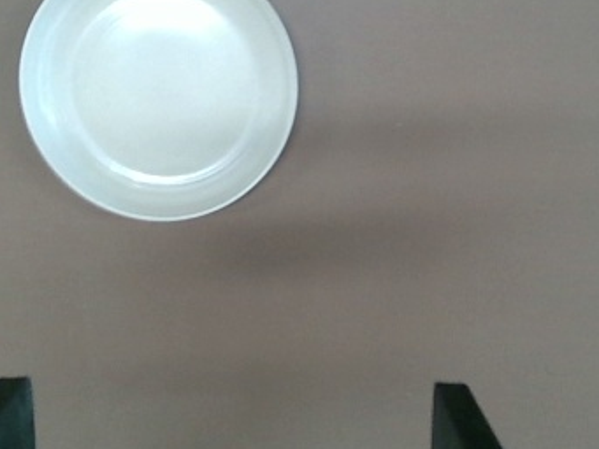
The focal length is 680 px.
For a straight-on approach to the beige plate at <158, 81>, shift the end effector 79mm to the left and 70mm up.
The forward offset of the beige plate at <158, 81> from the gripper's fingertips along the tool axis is 353mm.
